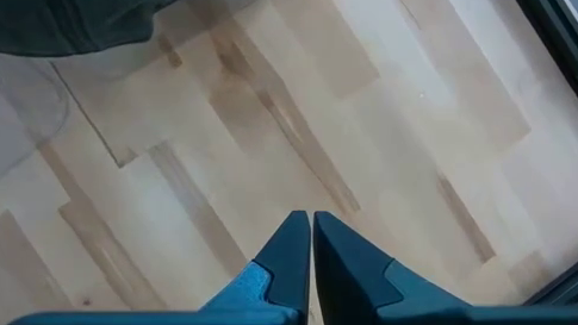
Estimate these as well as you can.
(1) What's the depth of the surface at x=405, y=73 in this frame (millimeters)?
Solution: 327 millimeters
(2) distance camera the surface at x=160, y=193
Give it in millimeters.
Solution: 303 millimeters
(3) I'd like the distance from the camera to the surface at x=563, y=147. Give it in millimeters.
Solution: 335 millimeters
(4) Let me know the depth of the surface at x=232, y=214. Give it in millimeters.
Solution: 308 millimeters
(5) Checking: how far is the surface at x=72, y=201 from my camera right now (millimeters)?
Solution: 297 millimeters
